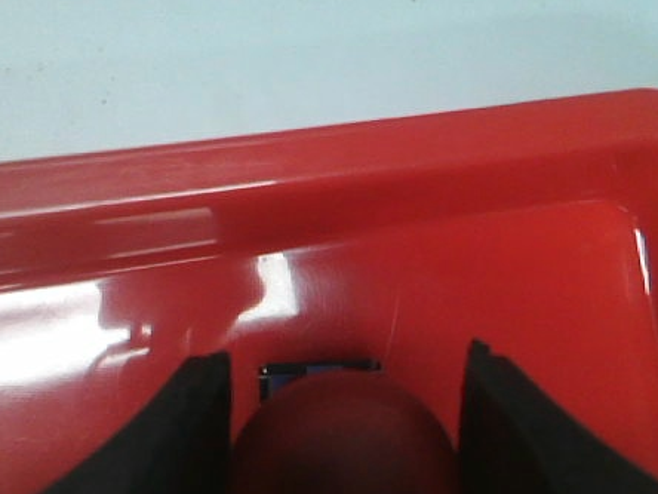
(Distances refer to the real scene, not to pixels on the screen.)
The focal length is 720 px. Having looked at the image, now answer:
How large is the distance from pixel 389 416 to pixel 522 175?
0.10 metres

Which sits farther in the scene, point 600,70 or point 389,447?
point 600,70

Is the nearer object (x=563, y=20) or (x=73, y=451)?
(x=73, y=451)

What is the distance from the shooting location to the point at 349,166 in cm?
17.2

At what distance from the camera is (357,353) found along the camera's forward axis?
19.8cm

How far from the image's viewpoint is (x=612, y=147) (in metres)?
0.19

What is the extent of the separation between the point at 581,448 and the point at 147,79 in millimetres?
150

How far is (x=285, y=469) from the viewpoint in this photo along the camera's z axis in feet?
0.37

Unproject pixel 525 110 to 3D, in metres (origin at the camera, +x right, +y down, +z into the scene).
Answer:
(0.049, -0.034, 0.181)

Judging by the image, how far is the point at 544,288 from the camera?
214 mm

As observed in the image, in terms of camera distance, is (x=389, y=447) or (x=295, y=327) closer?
(x=389, y=447)

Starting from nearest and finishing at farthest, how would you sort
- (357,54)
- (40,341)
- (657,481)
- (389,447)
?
(657,481) < (389,447) < (40,341) < (357,54)

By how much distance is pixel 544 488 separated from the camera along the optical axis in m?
0.08

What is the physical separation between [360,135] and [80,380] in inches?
3.65

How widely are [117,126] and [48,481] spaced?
0.297 ft

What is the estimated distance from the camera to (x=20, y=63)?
190mm

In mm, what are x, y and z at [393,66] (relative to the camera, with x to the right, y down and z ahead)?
(18, -52, 206)

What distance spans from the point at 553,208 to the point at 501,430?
0.12m

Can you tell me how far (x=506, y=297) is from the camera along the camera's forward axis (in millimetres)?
211

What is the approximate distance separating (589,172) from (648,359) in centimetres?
6.2

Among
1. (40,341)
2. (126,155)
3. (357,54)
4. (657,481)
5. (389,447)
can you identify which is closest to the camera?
(657,481)

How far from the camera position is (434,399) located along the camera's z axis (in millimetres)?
201

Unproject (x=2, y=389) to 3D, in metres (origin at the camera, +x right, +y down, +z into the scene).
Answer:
(-0.080, 0.035, 0.182)
